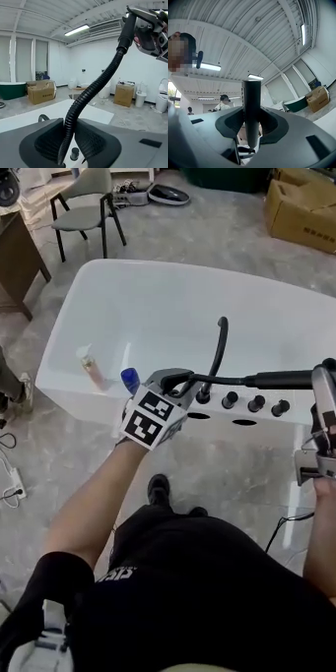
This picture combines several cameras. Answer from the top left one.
1. How much distance separates the camera from point <1, 66>?
1.91 metres
2. I need the actual distance from point <50, 43> to point <33, 52>, not the on-screen one.
1.06 metres
3. What depth would a depth sensor at the camera report for point <50, 43>?
3.47 metres
4. Of point <33, 52> and point <42, 85>, which has the smaller depth?
point <42, 85>
5. What margin of depth does point <28, 40> have over point <76, 16>?
0.59 metres
6. I want to know how far point <26, 70> is from the camera.
2.87 metres
7. Please compute the straight-line distance between point <1, 66> and point <26, 70>.
1.16 metres
